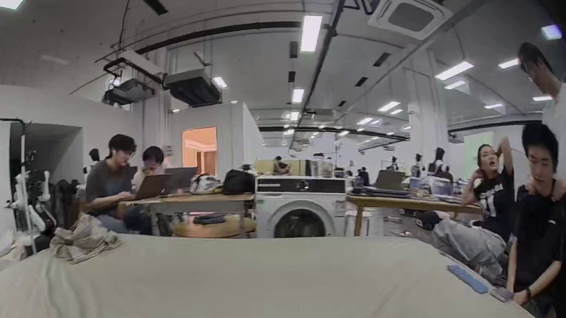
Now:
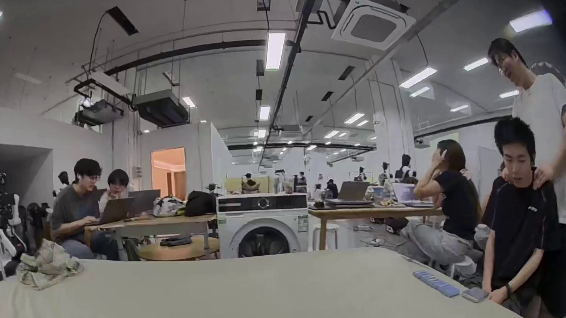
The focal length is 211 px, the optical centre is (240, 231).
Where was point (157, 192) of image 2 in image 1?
[194, 170]
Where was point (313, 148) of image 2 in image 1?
[345, 133]
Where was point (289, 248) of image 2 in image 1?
[324, 232]
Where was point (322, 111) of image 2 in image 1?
[356, 97]
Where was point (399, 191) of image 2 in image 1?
[433, 184]
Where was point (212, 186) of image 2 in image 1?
[246, 167]
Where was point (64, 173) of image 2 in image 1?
[95, 150]
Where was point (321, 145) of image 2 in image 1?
[353, 132]
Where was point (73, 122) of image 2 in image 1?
[103, 100]
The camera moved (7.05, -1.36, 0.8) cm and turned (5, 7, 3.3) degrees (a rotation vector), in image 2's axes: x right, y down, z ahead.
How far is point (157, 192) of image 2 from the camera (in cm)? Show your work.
Match in image 1: (194, 170)
Lens distortion: small
Corrected for the turn = (194, 170) rotated by (-5, -7, -3.3) degrees = (164, 191)
Disparity in x = 164 - 157 = 7 px, too small to triangulate
Depth ≈ 170.2 cm
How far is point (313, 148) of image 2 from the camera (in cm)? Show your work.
Match in image 1: (345, 133)
Lens distortion: too large to triangulate
Depth ≈ 706.2 cm
